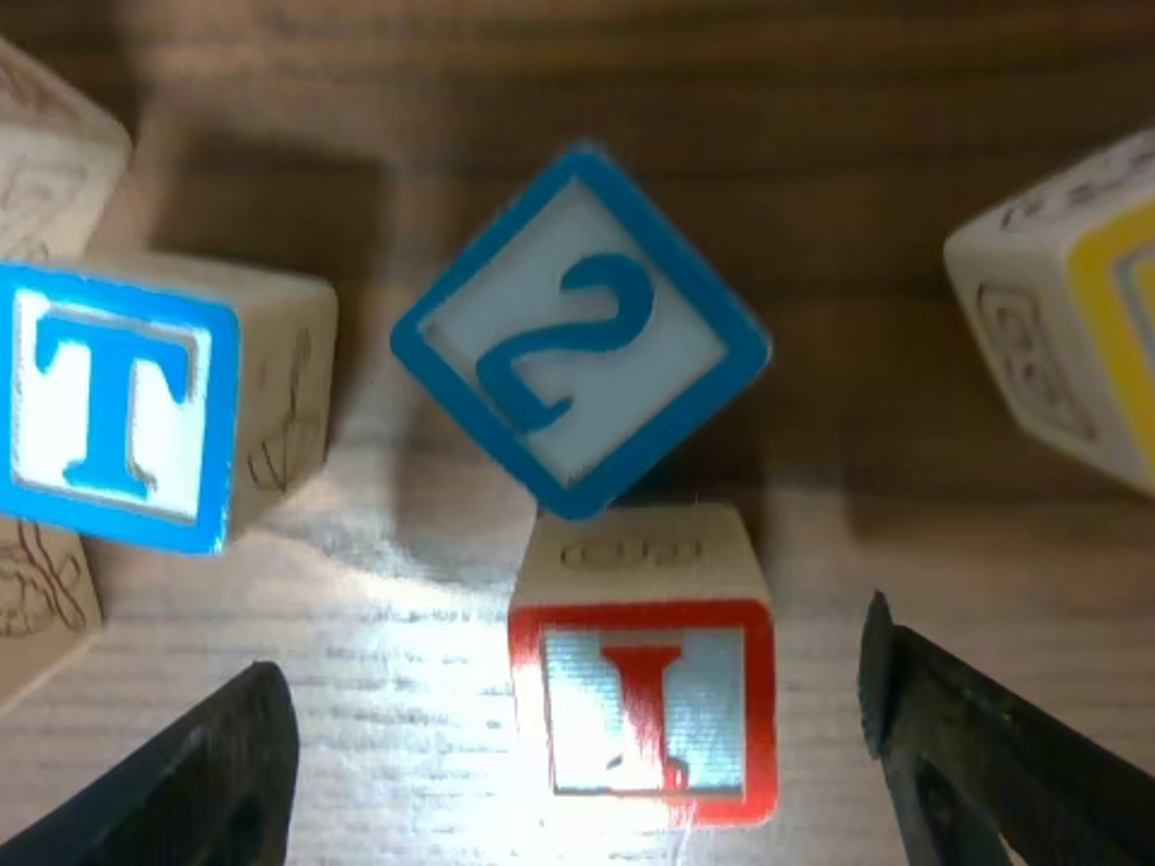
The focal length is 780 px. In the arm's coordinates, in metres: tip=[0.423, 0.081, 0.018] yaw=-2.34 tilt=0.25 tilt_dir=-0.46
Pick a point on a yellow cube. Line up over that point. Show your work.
Yellow cube: pixel (1146, 277)
Where the gripper would land: (555, 716)
Error right in the image ≈ 0.058 m
Error up in the image ≈ 0.052 m
Image right, in the arm's axes = (cos(yaw), sin(yaw)) = (cos(-2.34), sin(-2.34)) = (-0.696, -0.718)
Image up, in the arm's axes = (-sin(yaw), cos(yaw)) = (0.718, -0.696)
Move = error right × image right + error up × image up = 0.058 × (-0.696, -0.718) + 0.052 × (0.718, -0.696) = (-0.003, -0.078) m
Target = tip + move = (0.423, 0.081) + (-0.003, -0.078) = (0.420, 0.003) m
Distance to move = √((-0.003)² + (-0.078)²) = 0.078 m
Lined up already (within 0.02 m)? 0.078 ≥ 0.02, so no
